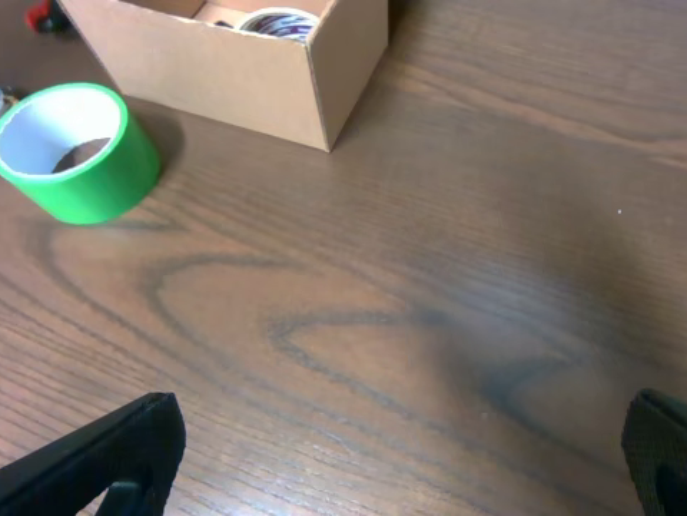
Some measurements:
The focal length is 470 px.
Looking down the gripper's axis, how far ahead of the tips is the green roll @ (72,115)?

Around 27.8 centimeters.

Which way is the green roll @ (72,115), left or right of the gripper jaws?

Left.

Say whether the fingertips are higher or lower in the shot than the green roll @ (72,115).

Lower.

